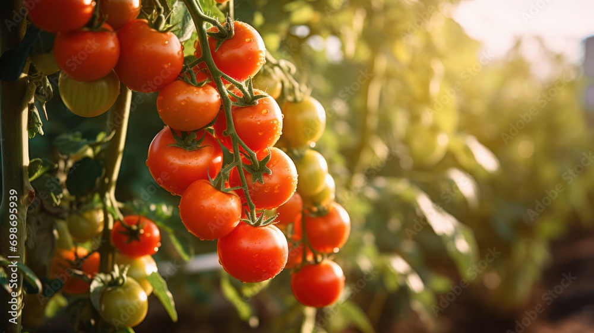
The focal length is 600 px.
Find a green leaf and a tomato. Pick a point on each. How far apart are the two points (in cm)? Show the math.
Green leaf: at (163, 294), depth: about 46.6 cm
Tomato: at (182, 161), depth: about 34.9 cm
Gap in the image plane: about 11.0 cm
Depth gap = 46.6 - 34.9 = 11.7 cm
Straight-line distance = sqrt(gap in the image plane^2 + depth gap^2) = sqrt(11.0^2 + 11.7^2) = 16.1 cm
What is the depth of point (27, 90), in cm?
35.8
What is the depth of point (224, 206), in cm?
33.8
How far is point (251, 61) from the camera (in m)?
0.357
